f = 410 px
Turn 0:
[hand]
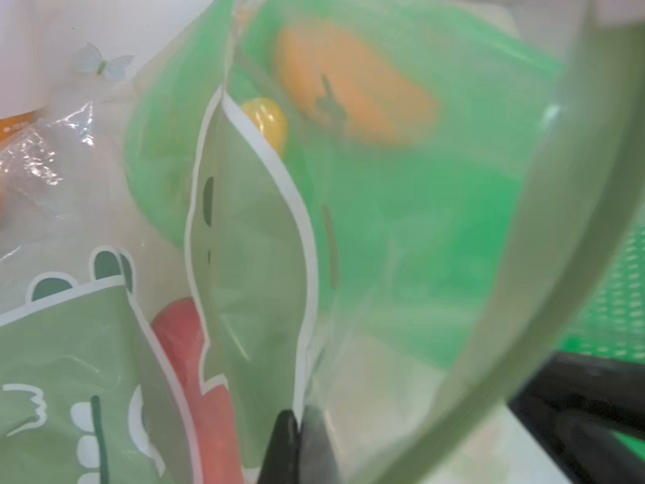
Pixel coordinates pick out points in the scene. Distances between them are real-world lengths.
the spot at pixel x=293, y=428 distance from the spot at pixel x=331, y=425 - 0.008 metres
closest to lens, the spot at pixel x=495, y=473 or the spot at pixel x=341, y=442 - the spot at pixel x=341, y=442
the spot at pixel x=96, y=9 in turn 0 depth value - 0.349 metres
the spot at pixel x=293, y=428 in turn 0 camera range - 0.088 metres
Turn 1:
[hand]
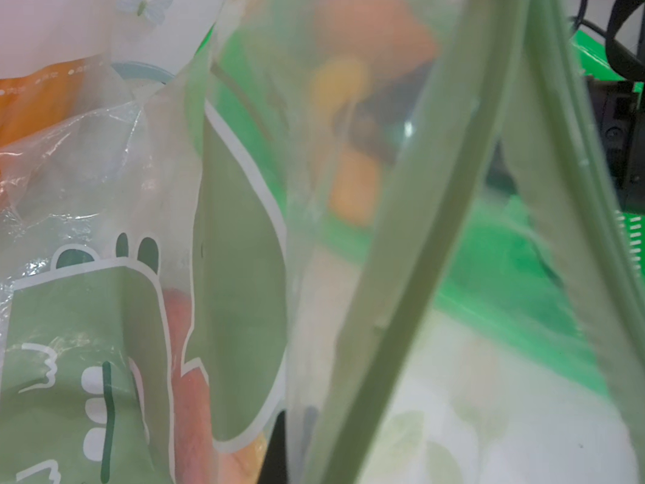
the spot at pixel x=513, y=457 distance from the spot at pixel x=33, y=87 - 0.390 metres
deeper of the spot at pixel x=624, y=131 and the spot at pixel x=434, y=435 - the spot at pixel x=434, y=435
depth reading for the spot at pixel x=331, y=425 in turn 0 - 0.088 metres
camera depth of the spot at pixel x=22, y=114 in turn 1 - 0.195 metres
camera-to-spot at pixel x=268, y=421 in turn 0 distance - 0.191 metres
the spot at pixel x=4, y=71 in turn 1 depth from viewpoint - 0.172 metres
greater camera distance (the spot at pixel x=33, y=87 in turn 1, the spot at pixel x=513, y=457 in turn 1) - the spot at pixel x=513, y=457 in turn 1
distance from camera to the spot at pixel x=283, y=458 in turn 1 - 0.081 metres
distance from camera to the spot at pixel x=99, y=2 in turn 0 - 0.352 metres
